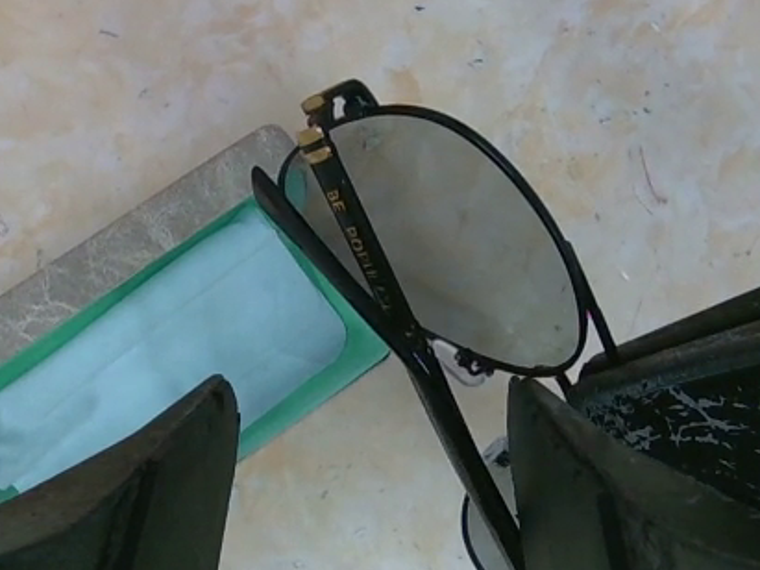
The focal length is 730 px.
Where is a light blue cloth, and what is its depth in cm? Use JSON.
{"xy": [233, 311], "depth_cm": 27.9}
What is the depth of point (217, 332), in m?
0.280
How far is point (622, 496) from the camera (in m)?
0.087
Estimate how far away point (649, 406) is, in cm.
12.4
